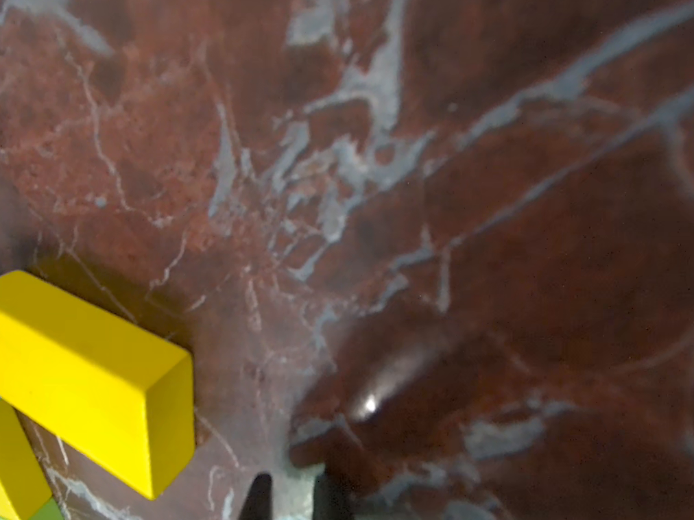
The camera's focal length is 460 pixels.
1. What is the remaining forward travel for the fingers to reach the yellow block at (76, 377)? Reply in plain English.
To be level with the yellow block at (76, 377), the gripper must still advance 1.3cm.
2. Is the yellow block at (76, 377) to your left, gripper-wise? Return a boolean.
True
